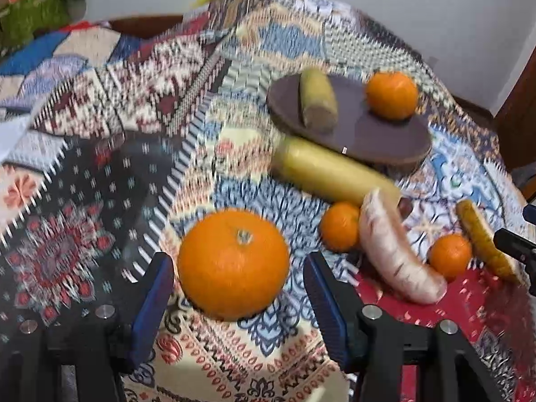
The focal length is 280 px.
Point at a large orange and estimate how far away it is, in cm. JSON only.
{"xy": [233, 264], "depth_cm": 13.2}
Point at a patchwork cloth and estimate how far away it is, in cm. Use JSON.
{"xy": [96, 150], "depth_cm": 23.5}
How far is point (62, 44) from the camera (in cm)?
67.3
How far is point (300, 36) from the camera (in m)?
0.45
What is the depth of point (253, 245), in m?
0.14
